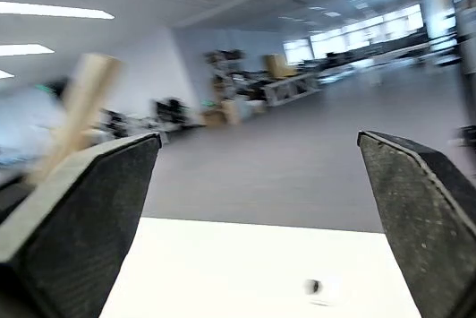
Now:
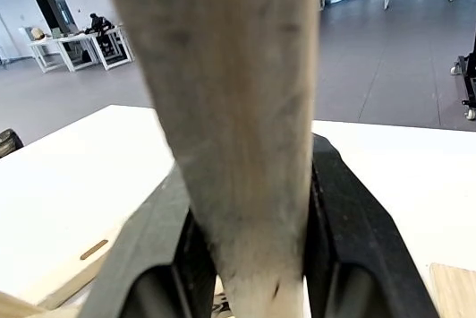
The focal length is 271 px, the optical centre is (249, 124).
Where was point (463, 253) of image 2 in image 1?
out of view
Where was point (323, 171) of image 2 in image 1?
on the gripper
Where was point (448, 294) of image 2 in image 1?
out of view
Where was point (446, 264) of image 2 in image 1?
out of view
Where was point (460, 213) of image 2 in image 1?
out of view
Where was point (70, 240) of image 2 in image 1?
out of view
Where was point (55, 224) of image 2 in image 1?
out of view
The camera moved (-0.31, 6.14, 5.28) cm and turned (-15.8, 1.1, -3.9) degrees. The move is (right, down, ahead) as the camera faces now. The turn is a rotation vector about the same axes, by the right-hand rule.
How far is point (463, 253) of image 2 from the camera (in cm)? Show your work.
Same point in image 1: out of view, so can't triangulate
Depth ≈ 23.5 cm
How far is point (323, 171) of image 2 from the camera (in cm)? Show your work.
Same point in image 1: it moves with the camera, so can't triangulate
Depth ≈ 6.7 cm
